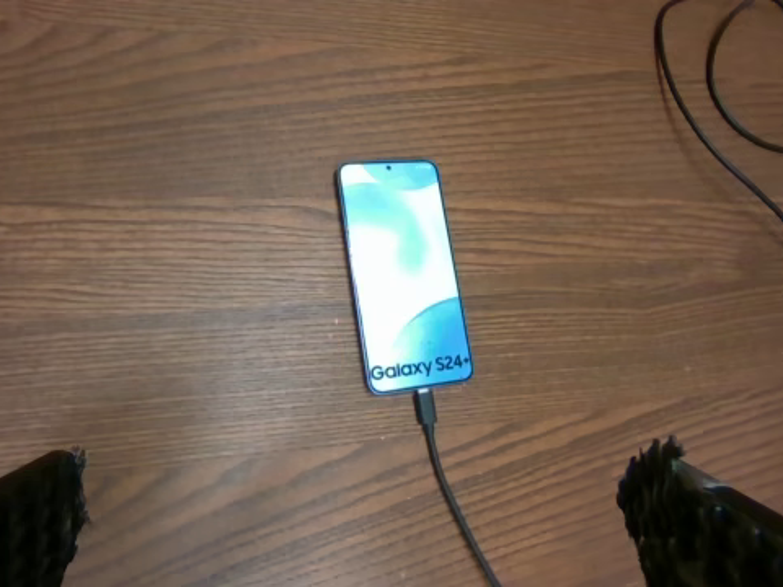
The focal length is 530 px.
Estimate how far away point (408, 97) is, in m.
0.398
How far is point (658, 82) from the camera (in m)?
0.471
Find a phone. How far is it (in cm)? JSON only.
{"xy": [393, 214], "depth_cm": 36.6}
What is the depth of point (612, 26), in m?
0.470
